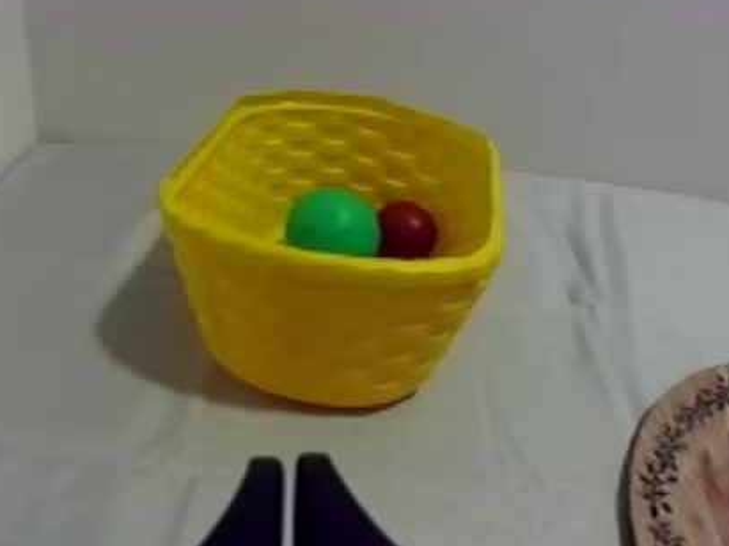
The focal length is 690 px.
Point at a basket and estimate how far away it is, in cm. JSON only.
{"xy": [336, 302], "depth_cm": 33.2}
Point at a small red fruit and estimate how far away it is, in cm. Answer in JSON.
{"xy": [407, 231], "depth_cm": 48.3}
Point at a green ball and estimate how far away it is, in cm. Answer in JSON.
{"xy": [336, 222], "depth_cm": 45.8}
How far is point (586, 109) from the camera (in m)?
0.613
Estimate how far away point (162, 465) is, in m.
0.363
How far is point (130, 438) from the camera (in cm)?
37.9
